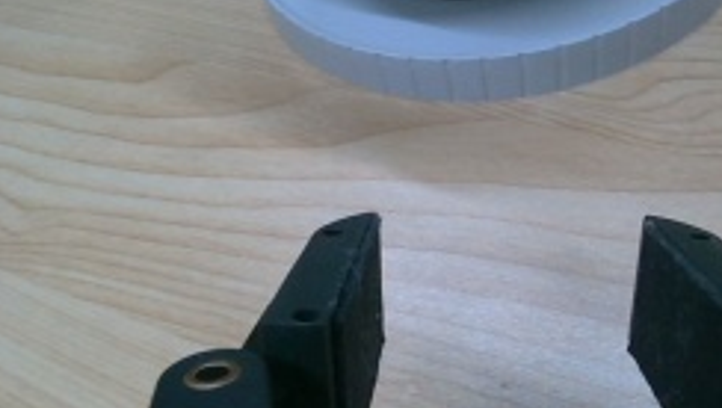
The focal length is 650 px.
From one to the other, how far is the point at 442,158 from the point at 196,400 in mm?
117

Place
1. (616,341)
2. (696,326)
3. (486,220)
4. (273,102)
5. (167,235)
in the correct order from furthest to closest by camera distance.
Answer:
(273,102)
(167,235)
(486,220)
(616,341)
(696,326)

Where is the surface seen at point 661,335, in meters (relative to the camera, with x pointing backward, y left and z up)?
(-0.087, -0.044, -0.019)

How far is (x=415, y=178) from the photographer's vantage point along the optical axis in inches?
6.70

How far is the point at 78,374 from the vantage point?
16.3cm

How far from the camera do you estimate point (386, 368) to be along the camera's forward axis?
14.1 cm

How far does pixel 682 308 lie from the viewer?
81mm

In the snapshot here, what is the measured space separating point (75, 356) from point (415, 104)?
10.9cm

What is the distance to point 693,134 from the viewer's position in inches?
6.07

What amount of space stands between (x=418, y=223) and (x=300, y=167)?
4.1 cm

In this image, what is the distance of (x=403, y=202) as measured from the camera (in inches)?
6.55

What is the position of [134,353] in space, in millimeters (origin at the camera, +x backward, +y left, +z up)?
(-162, 53, -36)

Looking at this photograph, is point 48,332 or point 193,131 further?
point 193,131

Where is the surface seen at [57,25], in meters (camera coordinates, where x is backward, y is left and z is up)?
(-0.261, 0.110, 0.066)

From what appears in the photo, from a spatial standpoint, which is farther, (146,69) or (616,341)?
(146,69)

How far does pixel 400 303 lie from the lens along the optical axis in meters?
0.149

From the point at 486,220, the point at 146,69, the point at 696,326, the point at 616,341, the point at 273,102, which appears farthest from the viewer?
the point at 146,69

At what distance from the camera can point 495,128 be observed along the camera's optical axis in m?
0.173

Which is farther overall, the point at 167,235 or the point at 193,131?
the point at 193,131

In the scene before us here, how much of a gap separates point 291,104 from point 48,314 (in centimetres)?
8.6

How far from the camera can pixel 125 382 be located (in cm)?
15.7

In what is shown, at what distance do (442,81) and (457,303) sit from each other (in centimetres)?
6.6
